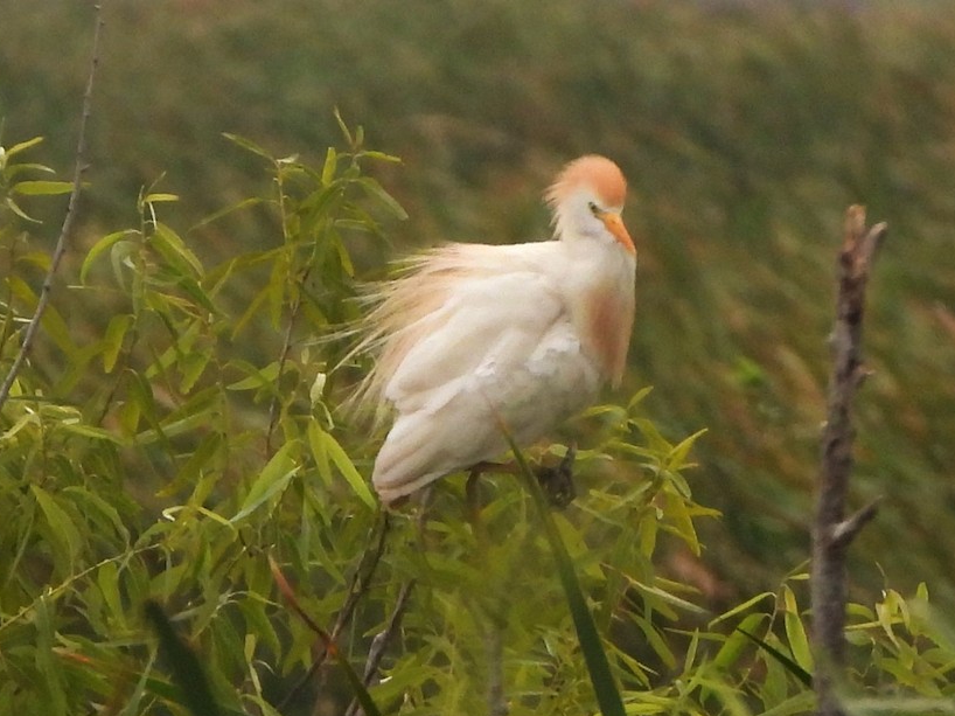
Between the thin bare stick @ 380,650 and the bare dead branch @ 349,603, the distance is 0.06m.
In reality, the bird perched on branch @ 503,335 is 0.22m wide.
